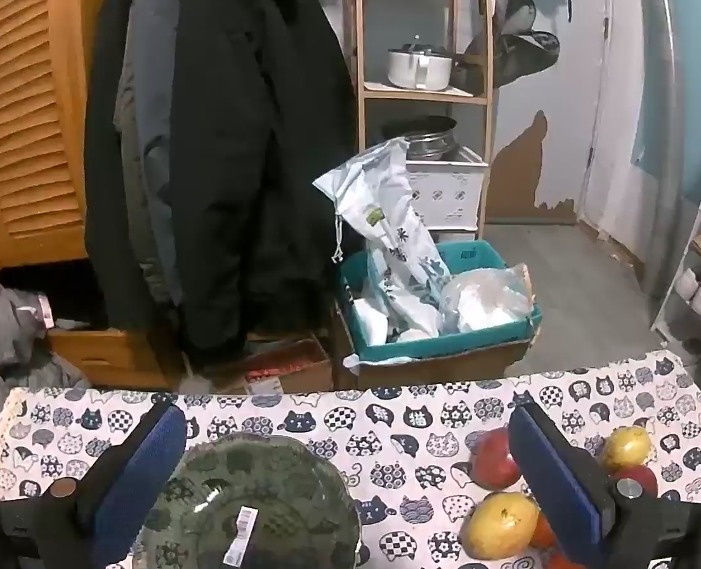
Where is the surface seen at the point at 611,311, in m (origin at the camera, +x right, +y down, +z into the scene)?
(0.994, 0.099, 1.238)

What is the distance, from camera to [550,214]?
1.80 meters

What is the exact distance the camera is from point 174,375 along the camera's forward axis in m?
0.92

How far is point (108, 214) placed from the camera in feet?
1.85

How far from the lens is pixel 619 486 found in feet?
0.20

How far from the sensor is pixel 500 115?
1.50 m

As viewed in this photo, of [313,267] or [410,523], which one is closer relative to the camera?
[410,523]

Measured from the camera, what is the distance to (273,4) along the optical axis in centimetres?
54.1

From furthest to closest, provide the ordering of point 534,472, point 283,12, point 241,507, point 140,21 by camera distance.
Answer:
point 283,12, point 140,21, point 241,507, point 534,472

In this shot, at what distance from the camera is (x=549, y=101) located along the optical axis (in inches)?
57.97

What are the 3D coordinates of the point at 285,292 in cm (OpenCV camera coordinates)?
(-12.6, 1.6, 74.4)

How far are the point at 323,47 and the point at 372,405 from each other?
2.334 feet

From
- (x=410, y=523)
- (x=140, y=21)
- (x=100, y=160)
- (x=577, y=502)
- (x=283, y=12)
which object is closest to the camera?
(x=577, y=502)

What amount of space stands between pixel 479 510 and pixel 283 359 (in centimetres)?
57.9

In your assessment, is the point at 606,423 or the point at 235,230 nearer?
the point at 606,423

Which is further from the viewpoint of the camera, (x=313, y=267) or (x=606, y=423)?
(x=313, y=267)

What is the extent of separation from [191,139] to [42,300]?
2.275ft

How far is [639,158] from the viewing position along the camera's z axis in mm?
1374

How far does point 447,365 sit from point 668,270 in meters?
1.26

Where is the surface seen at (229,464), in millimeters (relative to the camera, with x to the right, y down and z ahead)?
(-145, 217, 419)

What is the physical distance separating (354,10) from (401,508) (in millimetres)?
857

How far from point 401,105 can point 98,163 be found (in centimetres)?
79.3

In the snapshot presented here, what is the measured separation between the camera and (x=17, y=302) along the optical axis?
0.72 m
